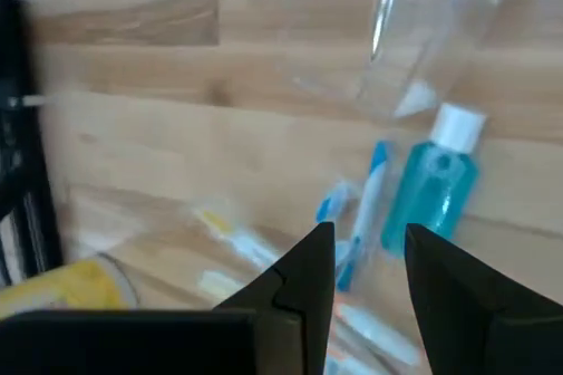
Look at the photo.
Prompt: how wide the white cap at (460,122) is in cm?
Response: 2 cm

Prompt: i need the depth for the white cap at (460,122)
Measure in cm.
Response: 18 cm

